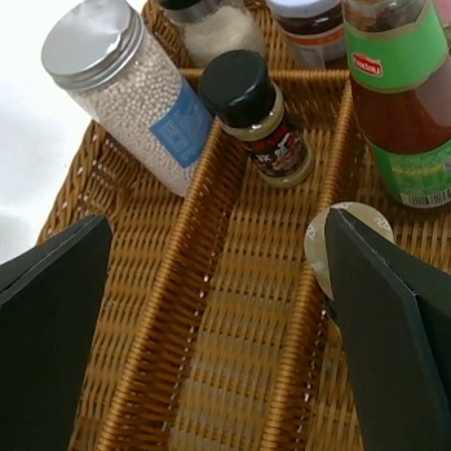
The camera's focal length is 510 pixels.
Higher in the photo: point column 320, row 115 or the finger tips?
point column 320, row 115
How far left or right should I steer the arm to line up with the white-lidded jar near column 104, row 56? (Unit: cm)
left by 6cm
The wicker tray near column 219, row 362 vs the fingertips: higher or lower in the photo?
lower
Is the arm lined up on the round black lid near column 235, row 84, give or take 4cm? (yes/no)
no
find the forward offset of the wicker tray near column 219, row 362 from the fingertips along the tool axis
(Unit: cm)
2cm
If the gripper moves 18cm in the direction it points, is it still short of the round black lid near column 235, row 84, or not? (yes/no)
no
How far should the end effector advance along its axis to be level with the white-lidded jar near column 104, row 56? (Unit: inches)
5in
